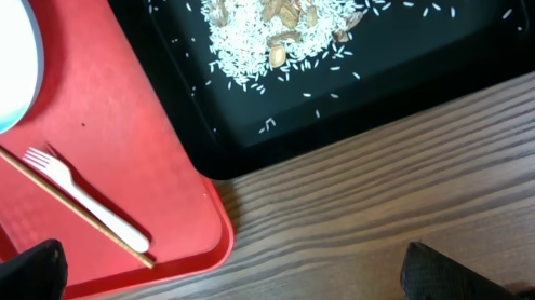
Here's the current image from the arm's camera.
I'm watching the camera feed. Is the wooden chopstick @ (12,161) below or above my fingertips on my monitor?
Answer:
above
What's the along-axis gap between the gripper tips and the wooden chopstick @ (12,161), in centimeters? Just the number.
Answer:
25.1
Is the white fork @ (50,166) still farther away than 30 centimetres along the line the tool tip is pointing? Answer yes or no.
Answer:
no
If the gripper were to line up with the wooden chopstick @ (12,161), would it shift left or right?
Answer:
left
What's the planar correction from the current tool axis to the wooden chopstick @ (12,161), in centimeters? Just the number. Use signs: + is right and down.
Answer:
(-23.8, 11.4)
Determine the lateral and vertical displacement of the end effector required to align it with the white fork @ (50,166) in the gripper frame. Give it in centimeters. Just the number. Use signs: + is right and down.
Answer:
(-19.2, 11.4)
